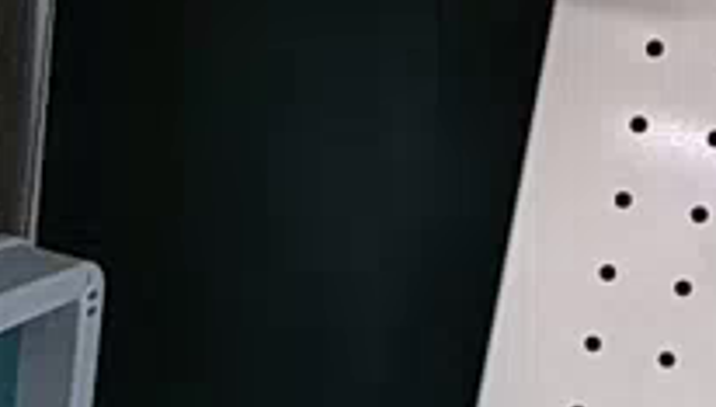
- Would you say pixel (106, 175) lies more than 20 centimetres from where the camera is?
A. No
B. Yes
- B.
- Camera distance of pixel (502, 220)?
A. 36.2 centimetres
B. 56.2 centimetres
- A.
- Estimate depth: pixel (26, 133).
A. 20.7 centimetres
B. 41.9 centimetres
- B.
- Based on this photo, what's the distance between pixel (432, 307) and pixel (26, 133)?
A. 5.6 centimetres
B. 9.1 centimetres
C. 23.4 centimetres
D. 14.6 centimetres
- C.
